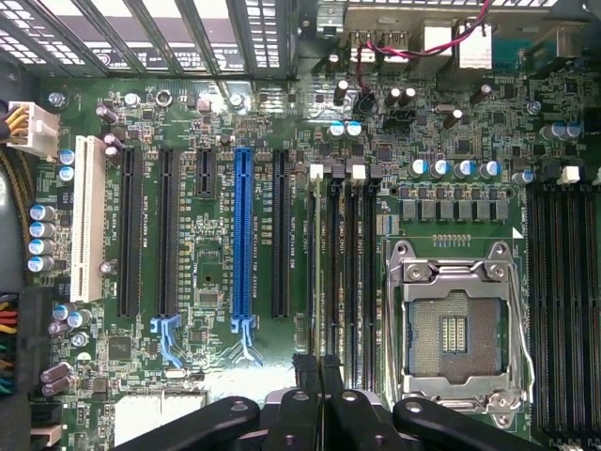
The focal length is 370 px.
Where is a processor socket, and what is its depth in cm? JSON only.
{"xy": [456, 330], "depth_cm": 20.3}
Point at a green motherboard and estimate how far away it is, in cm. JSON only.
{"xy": [217, 365], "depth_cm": 20.1}
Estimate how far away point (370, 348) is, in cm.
20.3
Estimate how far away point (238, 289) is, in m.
0.20
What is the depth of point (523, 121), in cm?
21.4
